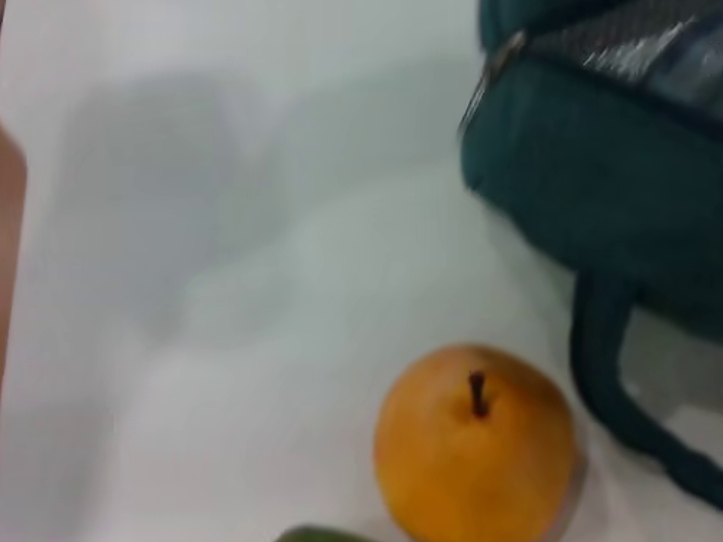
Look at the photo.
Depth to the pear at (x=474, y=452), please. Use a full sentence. Relative to the camera, the pear at (x=474, y=452) sits at a depth of 28.3 centimetres.
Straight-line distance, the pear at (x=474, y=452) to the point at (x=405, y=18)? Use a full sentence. The vector from the pear at (x=474, y=452) to the point at (x=405, y=18) has a length of 27.4 centimetres.
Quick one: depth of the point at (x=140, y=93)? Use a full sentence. The estimated depth of the point at (x=140, y=93) from the camera is 46.0 centimetres.
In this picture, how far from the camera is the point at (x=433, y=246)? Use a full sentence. Seen from the camera, the point at (x=433, y=246) lies at a depth of 40.0 centimetres.
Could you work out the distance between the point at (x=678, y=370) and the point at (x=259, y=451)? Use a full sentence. Measured point to point, the point at (x=678, y=370) and the point at (x=259, y=451) are 17.0 centimetres apart.
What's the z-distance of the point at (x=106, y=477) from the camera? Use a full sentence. The distance between the lens and the point at (x=106, y=477) is 36.0 centimetres.
